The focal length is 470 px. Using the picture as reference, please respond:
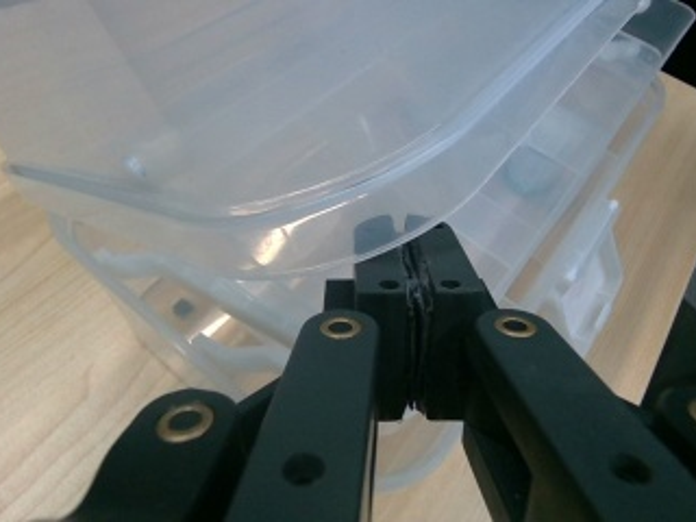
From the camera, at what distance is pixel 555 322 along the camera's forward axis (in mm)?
218

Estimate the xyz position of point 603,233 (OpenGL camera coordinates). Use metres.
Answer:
(0.124, 0.013, -0.224)

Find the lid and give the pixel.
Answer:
(262, 98)

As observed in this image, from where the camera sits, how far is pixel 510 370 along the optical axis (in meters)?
0.065

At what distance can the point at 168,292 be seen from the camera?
286 millimetres

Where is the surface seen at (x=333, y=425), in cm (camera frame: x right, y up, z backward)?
(-0.2, -2.0, -5.7)

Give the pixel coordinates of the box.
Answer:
(527, 172)

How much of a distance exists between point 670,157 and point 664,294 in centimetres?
16.2

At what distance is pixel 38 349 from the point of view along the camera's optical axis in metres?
0.262

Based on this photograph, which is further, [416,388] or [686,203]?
[686,203]

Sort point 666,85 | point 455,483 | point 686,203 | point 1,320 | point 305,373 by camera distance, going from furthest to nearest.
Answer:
point 666,85 > point 686,203 > point 1,320 > point 455,483 > point 305,373

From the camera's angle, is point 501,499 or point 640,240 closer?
point 501,499

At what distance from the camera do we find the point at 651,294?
328mm

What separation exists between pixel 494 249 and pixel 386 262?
0.849ft

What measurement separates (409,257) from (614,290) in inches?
7.86

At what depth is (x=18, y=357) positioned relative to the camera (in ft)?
0.848

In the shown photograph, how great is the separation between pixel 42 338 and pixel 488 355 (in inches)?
10.81

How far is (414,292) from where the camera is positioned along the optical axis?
92mm

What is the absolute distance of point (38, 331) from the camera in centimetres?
26.8
